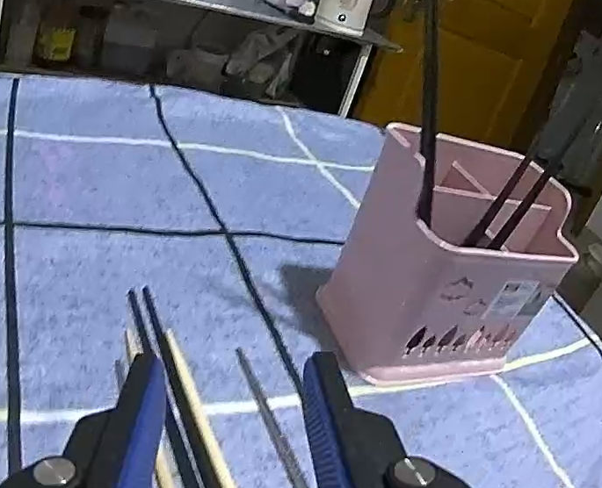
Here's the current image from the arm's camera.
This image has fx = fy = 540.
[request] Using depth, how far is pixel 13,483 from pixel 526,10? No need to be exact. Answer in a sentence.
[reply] The straight-line distance between pixel 13,483 and pixel 526,10 is 210 cm.
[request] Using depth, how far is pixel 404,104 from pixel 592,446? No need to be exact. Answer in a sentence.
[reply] The straight-line distance between pixel 404,104 and pixel 592,446 is 154 cm.
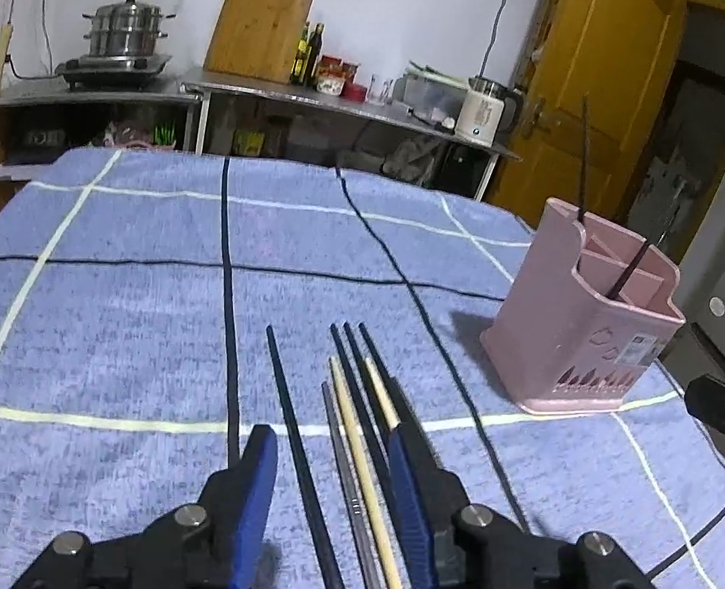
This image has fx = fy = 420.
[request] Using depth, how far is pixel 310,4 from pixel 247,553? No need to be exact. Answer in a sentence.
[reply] The straight-line distance between pixel 310,4 and pixel 247,553 is 171 cm.
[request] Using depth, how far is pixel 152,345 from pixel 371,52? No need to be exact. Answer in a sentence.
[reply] The straight-line distance between pixel 152,345 and pixel 371,52 is 161 cm.
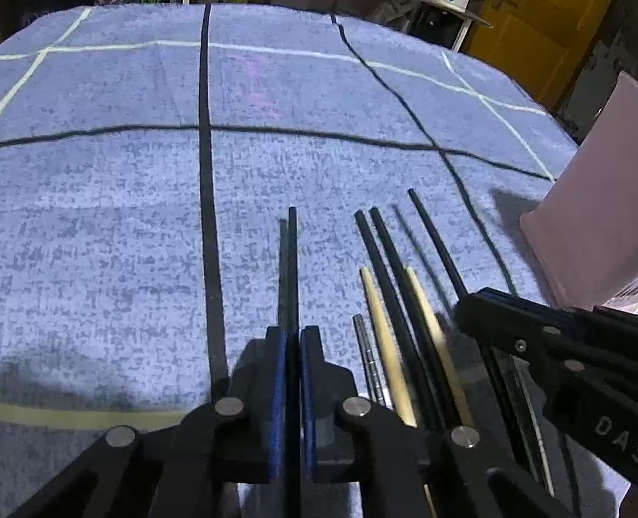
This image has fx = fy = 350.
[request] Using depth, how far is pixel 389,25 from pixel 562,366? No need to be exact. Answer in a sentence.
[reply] The straight-line distance between pixel 389,25 and pixel 562,366 is 160 cm.
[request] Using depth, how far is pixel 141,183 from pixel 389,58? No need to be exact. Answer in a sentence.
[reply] The straight-line distance between pixel 141,183 and pixel 389,58 is 32 cm.
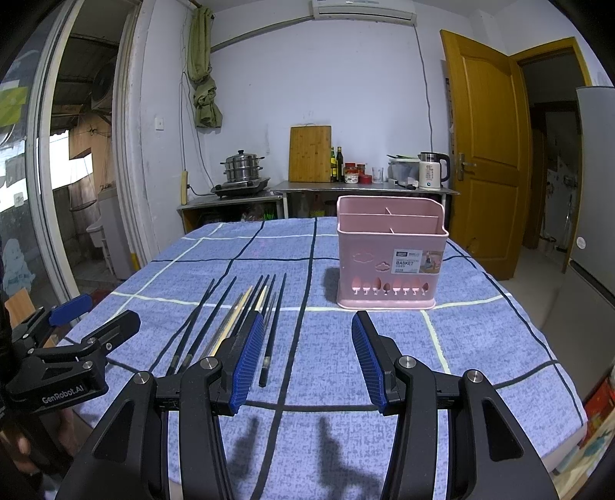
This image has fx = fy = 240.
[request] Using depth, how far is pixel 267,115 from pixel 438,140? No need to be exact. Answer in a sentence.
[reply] The straight-line distance between pixel 267,115 and pixel 438,140 is 136 cm.
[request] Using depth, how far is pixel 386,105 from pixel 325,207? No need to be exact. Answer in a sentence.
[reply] The straight-line distance between pixel 386,105 and pixel 325,207 is 94 cm.
